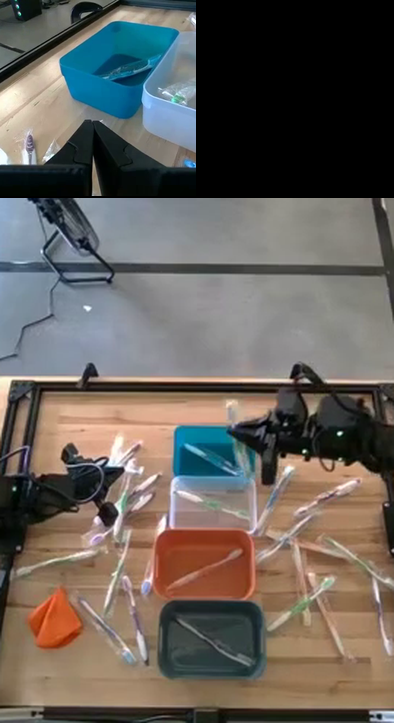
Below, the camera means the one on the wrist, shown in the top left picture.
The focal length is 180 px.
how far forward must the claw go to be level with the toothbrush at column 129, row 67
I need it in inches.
9
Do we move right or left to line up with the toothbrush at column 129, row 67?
right
